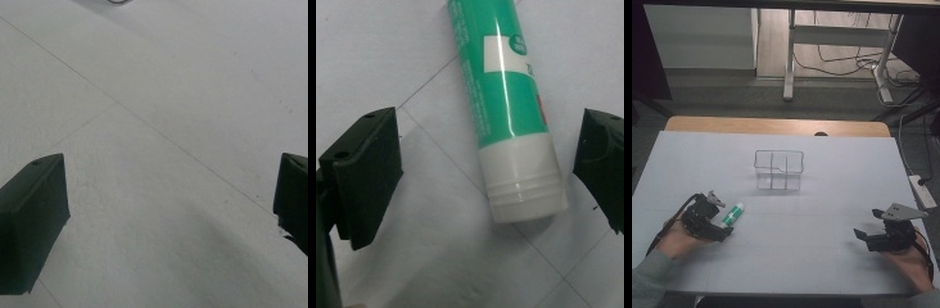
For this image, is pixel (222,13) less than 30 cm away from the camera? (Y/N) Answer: Y
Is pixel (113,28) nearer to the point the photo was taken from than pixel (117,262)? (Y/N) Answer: N
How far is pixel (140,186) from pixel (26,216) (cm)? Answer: 7.9 cm
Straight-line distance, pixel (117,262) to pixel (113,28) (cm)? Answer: 17.9 cm
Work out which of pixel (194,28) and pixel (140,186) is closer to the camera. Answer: Pixel (140,186)
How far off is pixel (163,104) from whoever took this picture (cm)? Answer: 17.6 cm
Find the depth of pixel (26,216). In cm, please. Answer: 6.7 cm
